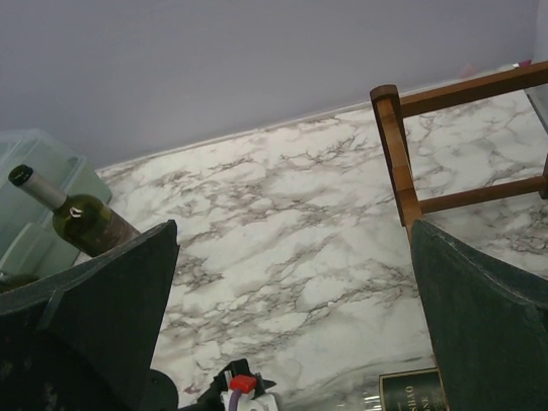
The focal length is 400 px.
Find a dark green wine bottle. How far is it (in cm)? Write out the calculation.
Location: (85, 222)
Edge pixels: (55, 229), (81, 194)
Size in pixels = sqrt((81 - 55)**2 + (229 - 194)**2) = 44 px
Actual size ~ 6.1 cm
Distance from the camera = focal length * actual size / size in pixels = 400 * 6.1 / 44 = 55.5 cm
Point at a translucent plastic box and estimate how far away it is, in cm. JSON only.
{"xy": [19, 241], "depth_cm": 66.4}
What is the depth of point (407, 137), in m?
0.724
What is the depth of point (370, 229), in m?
0.632
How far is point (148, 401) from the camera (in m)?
0.311
